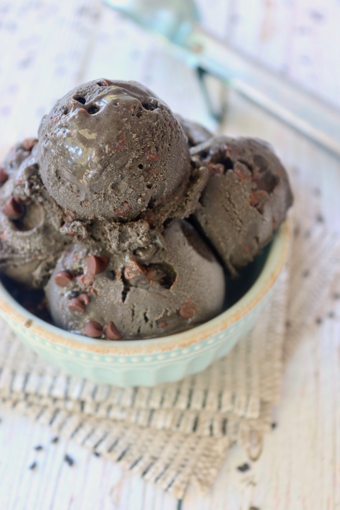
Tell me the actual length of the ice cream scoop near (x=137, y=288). 0.062 m
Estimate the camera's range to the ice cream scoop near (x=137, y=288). 0.250 m
